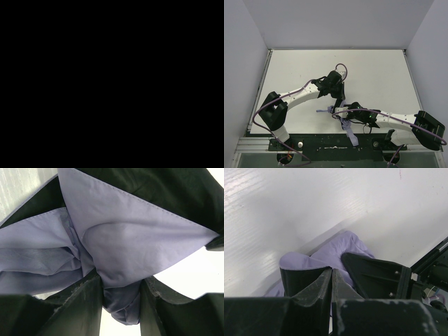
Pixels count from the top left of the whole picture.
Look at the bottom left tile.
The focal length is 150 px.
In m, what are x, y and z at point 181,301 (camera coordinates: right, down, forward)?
(0.031, 0.022, 0.064)

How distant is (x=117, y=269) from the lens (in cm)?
10.5

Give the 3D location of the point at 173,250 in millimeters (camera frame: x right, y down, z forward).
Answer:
(41, -1, 98)

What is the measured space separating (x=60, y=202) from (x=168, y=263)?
0.327ft

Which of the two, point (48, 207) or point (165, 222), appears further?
point (48, 207)

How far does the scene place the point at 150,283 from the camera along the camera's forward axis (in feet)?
0.320

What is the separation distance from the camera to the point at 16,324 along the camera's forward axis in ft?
0.107

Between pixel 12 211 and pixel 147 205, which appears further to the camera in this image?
pixel 12 211

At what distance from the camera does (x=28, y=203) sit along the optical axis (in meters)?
0.122

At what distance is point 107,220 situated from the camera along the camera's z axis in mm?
94

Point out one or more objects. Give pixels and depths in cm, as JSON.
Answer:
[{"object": "umbrella", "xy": [133, 238], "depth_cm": 9.6}]

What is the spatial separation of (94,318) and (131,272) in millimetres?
38

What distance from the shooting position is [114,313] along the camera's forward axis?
12.8 cm

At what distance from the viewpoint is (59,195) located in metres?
0.129

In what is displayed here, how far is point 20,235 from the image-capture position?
11.7cm

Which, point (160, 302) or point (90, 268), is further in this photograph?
point (90, 268)

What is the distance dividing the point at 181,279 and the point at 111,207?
24.0 centimetres

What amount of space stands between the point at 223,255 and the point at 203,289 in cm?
10.3
